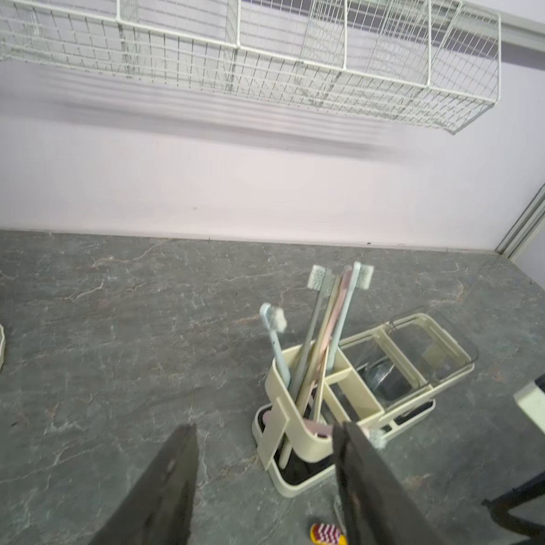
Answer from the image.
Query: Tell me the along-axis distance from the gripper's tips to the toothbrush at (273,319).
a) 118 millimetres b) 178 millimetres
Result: a)
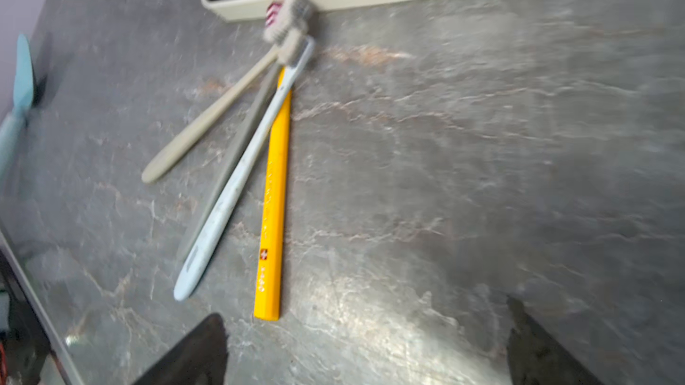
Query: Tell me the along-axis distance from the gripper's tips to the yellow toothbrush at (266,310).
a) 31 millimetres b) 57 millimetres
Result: b)
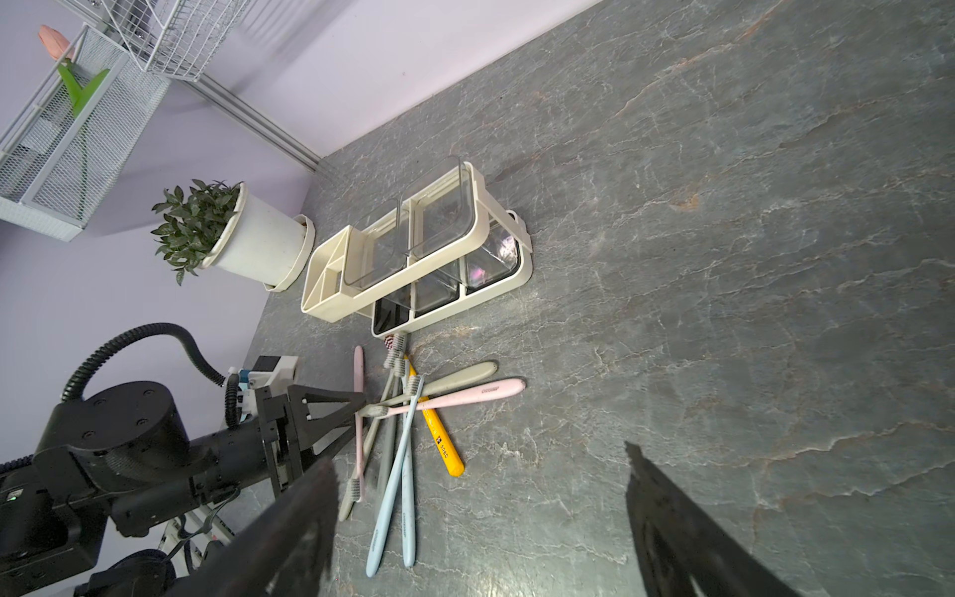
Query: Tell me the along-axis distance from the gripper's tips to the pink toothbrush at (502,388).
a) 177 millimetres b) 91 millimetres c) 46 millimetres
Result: a)
